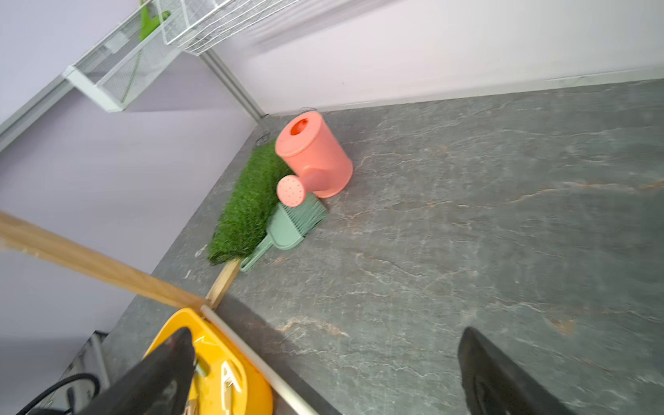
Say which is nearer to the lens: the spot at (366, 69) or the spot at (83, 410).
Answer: spot at (83, 410)
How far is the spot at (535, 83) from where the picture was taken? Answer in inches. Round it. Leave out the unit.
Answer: 16
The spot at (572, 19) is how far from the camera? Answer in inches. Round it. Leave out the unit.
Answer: 13
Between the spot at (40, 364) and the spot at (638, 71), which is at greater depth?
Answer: spot at (40, 364)
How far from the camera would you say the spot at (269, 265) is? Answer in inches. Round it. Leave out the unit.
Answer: 19
